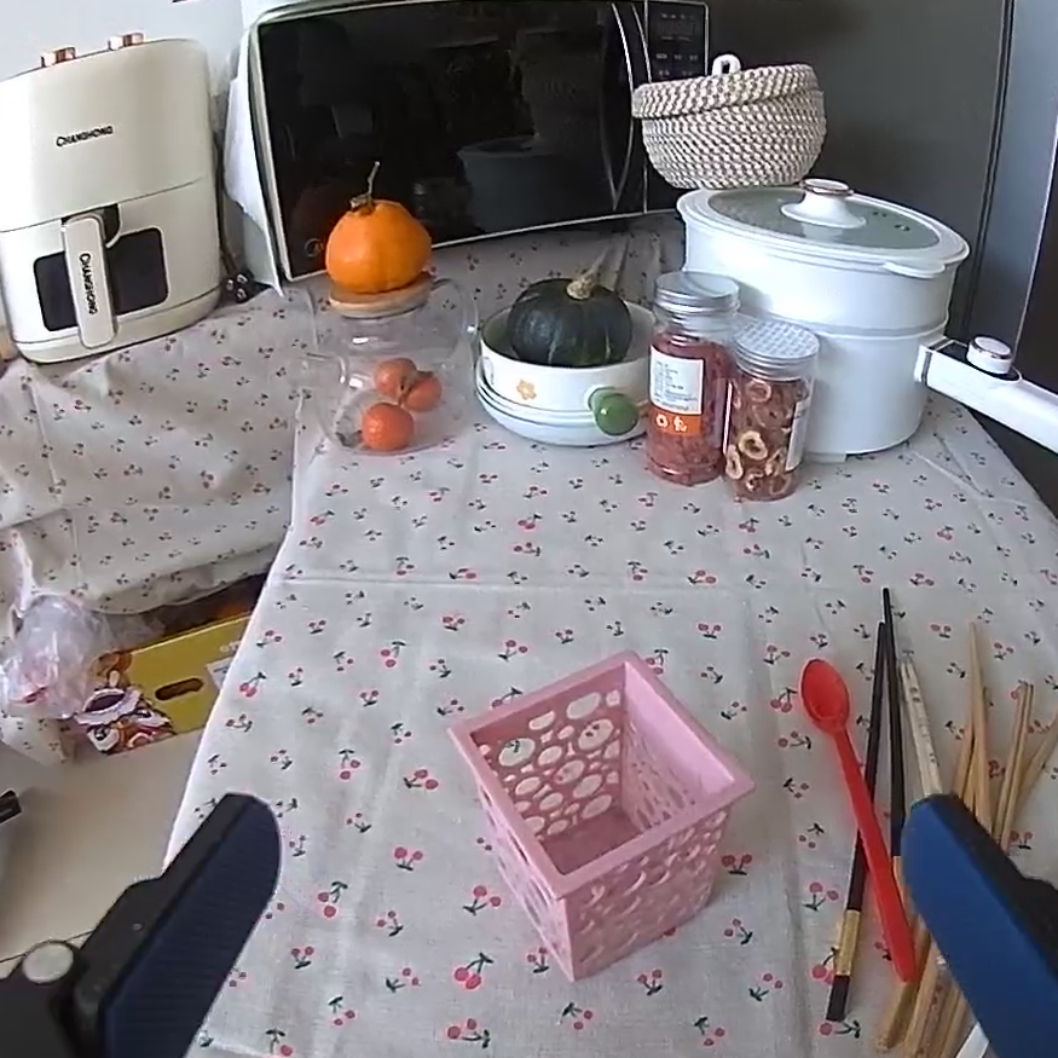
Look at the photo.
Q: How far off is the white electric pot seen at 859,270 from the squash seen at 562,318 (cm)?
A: 22
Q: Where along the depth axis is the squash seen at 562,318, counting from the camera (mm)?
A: 540
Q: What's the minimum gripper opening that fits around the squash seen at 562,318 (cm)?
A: 10
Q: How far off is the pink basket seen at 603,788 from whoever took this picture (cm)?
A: 32
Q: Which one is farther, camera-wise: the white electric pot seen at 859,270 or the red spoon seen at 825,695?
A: white electric pot
